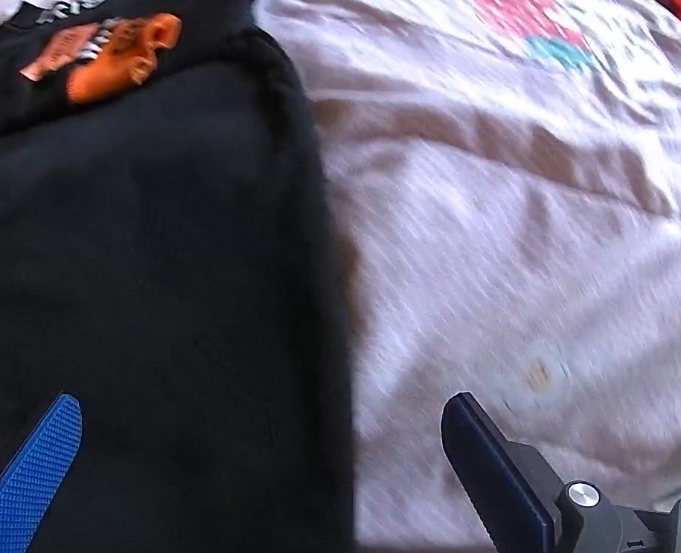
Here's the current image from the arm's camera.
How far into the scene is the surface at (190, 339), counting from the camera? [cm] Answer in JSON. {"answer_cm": 16.3}
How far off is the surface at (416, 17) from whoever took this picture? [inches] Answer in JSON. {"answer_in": 10.5}
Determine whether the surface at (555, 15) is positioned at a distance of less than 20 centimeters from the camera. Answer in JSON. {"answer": false}
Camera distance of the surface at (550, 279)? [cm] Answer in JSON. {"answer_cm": 17.3}
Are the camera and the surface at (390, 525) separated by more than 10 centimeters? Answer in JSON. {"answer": true}
